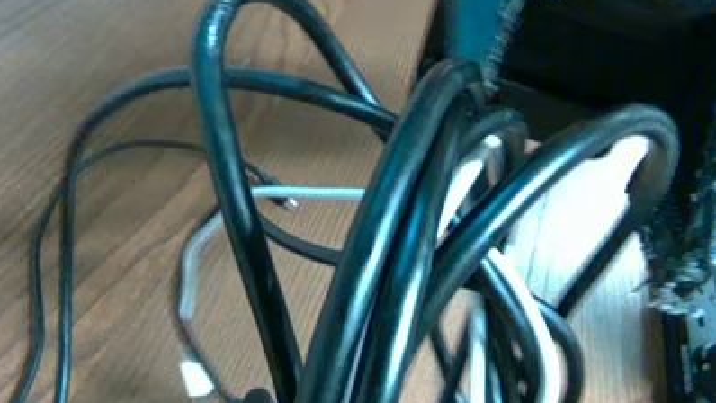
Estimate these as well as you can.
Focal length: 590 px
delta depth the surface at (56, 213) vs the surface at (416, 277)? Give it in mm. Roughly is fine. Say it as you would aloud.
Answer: Two hundred seventy-one millimetres
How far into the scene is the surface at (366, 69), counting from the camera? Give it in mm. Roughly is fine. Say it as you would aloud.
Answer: Five hundred seventy-seven millimetres
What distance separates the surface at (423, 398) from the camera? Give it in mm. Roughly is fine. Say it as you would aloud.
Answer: Three hundred seventy-eight millimetres
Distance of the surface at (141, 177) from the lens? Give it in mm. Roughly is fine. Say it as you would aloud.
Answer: Three hundred eighty-seven millimetres
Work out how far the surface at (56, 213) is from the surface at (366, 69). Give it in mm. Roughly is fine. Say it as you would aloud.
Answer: Three hundred thirty millimetres
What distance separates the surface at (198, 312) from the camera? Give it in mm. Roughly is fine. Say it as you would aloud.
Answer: Three hundred forty-six millimetres
